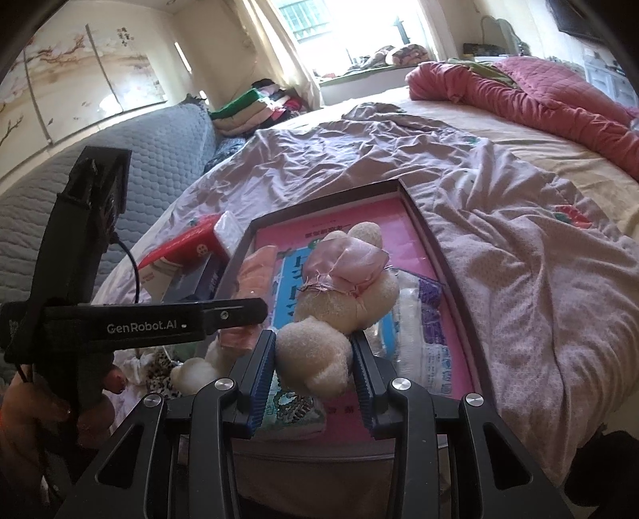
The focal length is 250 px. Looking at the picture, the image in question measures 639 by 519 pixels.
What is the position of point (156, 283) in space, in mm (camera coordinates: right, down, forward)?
(-240, 15, 319)

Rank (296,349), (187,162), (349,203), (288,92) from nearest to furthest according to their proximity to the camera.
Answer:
(296,349) < (349,203) < (187,162) < (288,92)

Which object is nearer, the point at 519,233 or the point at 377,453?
the point at 377,453

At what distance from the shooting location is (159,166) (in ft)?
3.233

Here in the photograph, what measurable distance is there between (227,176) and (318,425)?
0.740 m

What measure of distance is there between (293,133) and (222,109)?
130.6 cm

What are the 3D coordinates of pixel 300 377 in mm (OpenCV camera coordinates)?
(-6, 44, 98)

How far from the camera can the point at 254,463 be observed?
0.150m

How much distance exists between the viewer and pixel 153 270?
1.007ft

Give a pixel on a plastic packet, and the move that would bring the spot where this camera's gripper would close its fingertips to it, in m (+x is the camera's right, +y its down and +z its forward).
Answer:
[423,319], offset (0.071, -0.006, 0.021)

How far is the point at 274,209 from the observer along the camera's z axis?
45.0cm

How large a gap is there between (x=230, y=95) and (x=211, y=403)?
10.006 ft

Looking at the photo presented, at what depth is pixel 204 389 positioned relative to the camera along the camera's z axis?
7.3cm

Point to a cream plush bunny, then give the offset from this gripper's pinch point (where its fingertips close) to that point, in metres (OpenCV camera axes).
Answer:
(340, 296), offset (0.011, -0.025, -0.009)

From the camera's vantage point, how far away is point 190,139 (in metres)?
1.265

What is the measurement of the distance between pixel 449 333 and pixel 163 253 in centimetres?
35.2

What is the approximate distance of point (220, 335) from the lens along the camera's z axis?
176 millimetres

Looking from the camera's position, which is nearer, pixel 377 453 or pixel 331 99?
pixel 377 453

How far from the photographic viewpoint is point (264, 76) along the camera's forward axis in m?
2.014
